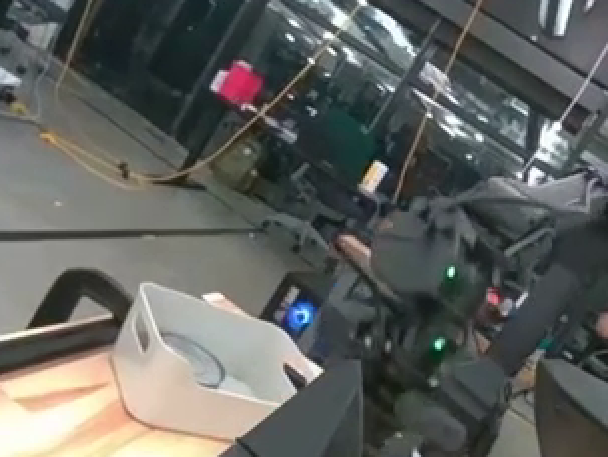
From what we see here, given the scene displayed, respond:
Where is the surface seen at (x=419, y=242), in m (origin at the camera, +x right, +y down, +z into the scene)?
(0.086, 0.011, 0.473)

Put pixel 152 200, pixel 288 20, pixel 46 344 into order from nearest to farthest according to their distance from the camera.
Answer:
pixel 46 344 → pixel 152 200 → pixel 288 20

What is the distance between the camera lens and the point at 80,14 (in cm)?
516.2

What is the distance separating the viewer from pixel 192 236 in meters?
4.240

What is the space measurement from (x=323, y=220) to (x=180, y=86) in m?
1.492

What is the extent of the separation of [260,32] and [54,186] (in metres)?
2.047

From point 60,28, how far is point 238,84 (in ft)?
4.784

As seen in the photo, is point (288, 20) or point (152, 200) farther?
point (288, 20)

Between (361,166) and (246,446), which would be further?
(361,166)

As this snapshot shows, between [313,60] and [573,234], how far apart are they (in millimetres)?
4373

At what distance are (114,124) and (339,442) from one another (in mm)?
5589

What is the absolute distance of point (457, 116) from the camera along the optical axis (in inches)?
184.97

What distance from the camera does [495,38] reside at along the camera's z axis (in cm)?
466.9

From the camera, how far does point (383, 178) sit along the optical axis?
463.3 cm

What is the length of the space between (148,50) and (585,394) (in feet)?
17.905

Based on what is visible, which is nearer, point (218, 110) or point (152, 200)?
point (152, 200)

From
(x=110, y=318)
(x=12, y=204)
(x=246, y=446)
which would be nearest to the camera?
(x=246, y=446)

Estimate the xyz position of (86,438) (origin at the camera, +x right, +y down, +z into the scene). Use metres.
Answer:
(-0.179, 0.176, 0.557)

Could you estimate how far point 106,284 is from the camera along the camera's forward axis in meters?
0.740

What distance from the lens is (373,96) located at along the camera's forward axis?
4782mm

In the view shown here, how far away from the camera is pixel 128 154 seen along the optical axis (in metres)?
4.929

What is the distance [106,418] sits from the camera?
597mm

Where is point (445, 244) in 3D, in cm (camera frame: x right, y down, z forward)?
(10.6, 1.2, 47.4)
